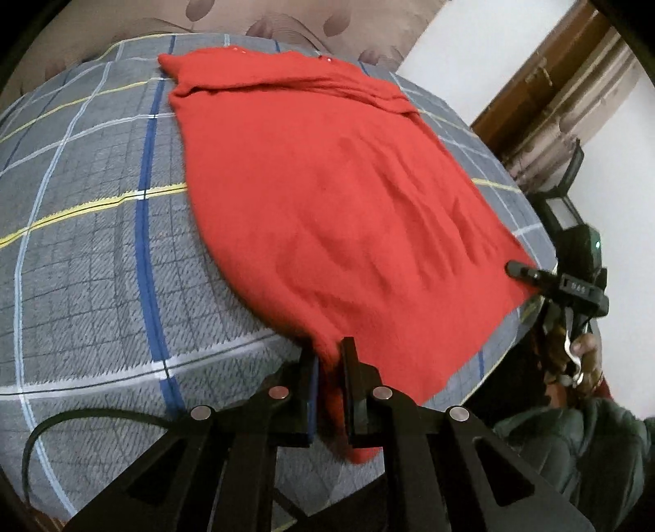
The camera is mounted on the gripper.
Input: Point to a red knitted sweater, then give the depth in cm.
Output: (327,213), 16.6 centimetres
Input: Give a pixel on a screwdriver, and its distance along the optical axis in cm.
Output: This photo doesn't show any screwdriver.
